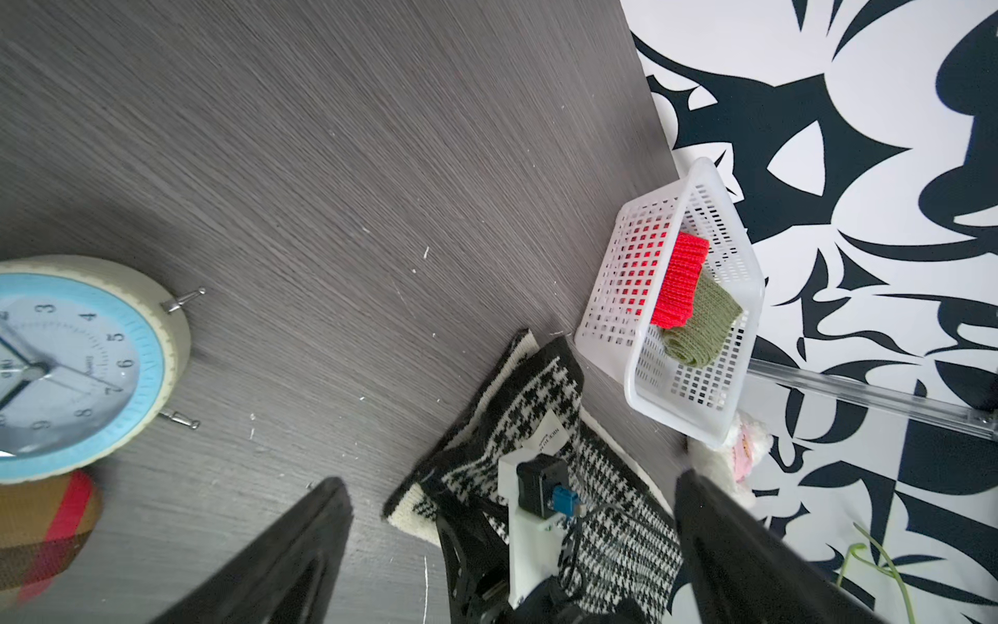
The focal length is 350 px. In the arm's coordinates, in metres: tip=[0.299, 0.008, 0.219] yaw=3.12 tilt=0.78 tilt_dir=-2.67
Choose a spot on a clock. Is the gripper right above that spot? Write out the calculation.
Clock: pixel (95, 332)
Spot straight below the gripper: (316, 349)
Error right in the picture ≈ -0.094 m
Error up in the picture ≈ 0.033 m
Picture right, in the arm's axes = (cos(yaw), sin(yaw)) = (cos(3.12), sin(3.12)) = (-1.000, 0.022)
Picture up, in the arm's axes = (-sin(yaw), cos(yaw)) = (-0.022, -1.000)
Move = error right × picture right + error up × picture up = -0.094 × (-1.000, 0.022) + 0.033 × (-0.022, -1.000) = (0.093, -0.035) m
New position = tip + move = (0.299, 0.008) + (0.093, -0.035) = (0.392, -0.027) m
Length of the move = √(0.093² + (-0.035)²) = 0.099 m
Lined up (within 0.02 m)? 0.099 ≥ 0.02, so no
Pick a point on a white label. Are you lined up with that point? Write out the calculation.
White label: pixel (549, 438)
Spot straight below the gripper: (316, 349)
Error right in the picture ≈ 0.214 m
Error up in the picture ≈ -0.125 m
Picture right, in the arm's axes = (cos(yaw), sin(yaw)) = (cos(3.12), sin(3.12)) = (-1.000, 0.022)
Picture up, in the arm's axes = (-sin(yaw), cos(yaw)) = (-0.022, -1.000)
Move = error right × picture right + error up × picture up = 0.214 × (-1.000, 0.022) + (-0.125) × (-0.022, -1.000) = (-0.211, 0.130) m
New position = tip + move = (0.299, 0.008) + (-0.211, 0.130) = (0.088, 0.138) m
Length of the move = √((-0.211)² + 0.130²) = 0.248 m
Lined up (within 0.02 m)? 0.248 ≥ 0.02, so no
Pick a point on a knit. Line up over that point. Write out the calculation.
Knit: pixel (673, 306)
Spot straight below the gripper: (316, 349)
Error right in the picture ≈ 0.380 m
Error up in the picture ≈ 0.000 m
Picture right, in the arm's axes = (cos(yaw), sin(yaw)) = (cos(3.12), sin(3.12)) = (-1.000, 0.022)
Picture up, in the arm's axes = (-sin(yaw), cos(yaw)) = (-0.022, -1.000)
Move = error right × picture right + error up × picture up = 0.380 × (-1.000, 0.022) + 0.000 × (-0.022, -1.000) = (-0.380, 0.008) m
New position = tip + move = (0.299, 0.008) + (-0.380, 0.008) = (-0.081, 0.016) m
Length of the move = √((-0.380)² + 0.008²) = 0.380 m
Lined up before moving (within 0.02 m)? 0.380 ≥ 0.02, so no
